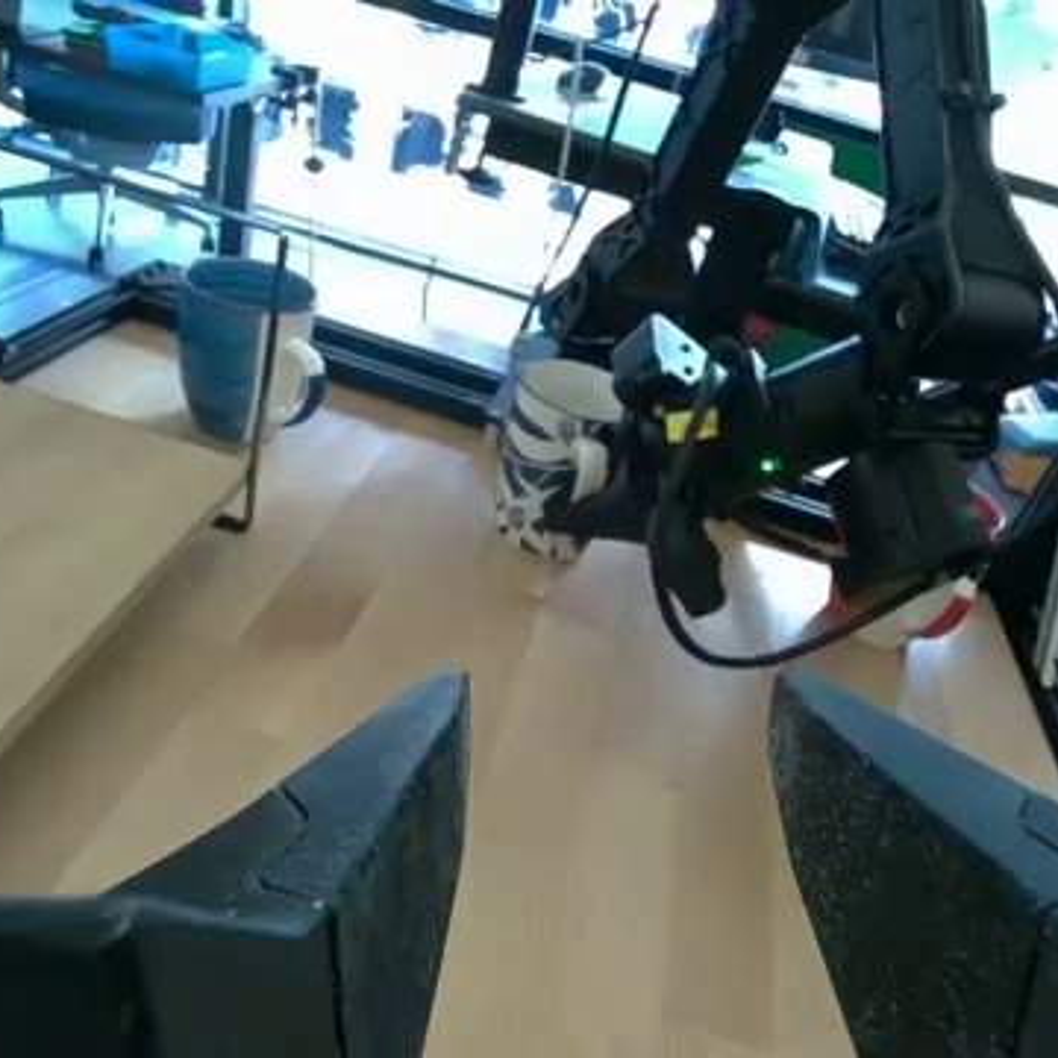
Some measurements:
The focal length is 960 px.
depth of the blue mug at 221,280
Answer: Looks like 626 millimeters.
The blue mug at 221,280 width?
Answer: Approximately 87 millimeters.
